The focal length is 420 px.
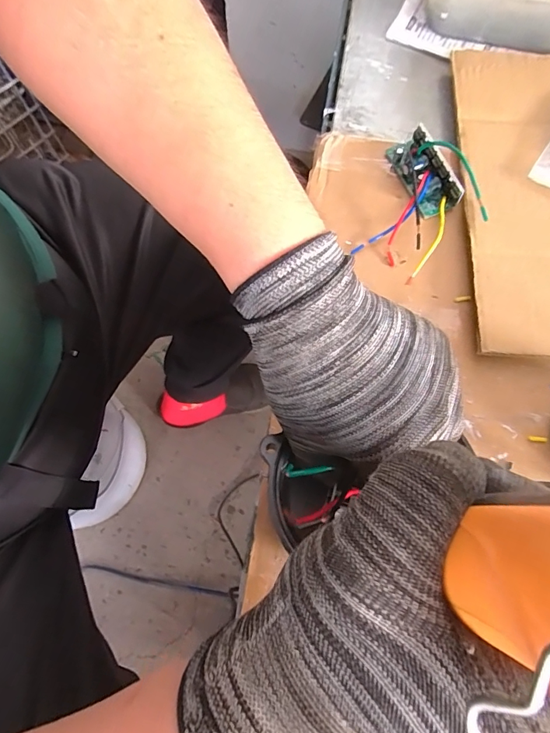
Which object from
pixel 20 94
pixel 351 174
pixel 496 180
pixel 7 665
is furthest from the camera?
pixel 20 94

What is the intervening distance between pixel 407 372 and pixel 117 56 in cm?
19.5

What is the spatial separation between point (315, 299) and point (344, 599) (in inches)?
5.03

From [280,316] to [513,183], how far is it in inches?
12.66

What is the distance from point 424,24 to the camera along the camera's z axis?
1.628 feet

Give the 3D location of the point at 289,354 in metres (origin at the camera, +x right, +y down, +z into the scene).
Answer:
(0.007, -0.005, 0.203)

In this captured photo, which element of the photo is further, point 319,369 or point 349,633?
point 319,369

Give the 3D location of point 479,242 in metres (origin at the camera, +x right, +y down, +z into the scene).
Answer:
(0.180, -0.106, 0.377)

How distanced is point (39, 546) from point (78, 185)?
36.6 cm

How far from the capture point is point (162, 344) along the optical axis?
0.937m

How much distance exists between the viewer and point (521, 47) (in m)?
0.476

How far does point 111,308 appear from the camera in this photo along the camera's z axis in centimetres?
41.8

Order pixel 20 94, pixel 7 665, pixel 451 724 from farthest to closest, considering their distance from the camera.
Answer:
1. pixel 20 94
2. pixel 7 665
3. pixel 451 724

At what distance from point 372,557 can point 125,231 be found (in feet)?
1.396

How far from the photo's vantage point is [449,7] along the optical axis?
46.0 centimetres

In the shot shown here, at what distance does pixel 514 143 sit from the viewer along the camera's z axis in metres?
0.411

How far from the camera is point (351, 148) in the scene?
435 millimetres

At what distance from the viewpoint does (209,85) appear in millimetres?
201

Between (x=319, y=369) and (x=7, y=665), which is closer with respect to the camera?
(x=319, y=369)

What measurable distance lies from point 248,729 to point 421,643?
0.237ft

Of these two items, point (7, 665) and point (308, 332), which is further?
point (7, 665)

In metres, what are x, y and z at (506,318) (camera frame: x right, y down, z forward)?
(0.194, -0.038, 0.355)

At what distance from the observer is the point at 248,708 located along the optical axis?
0.134 m
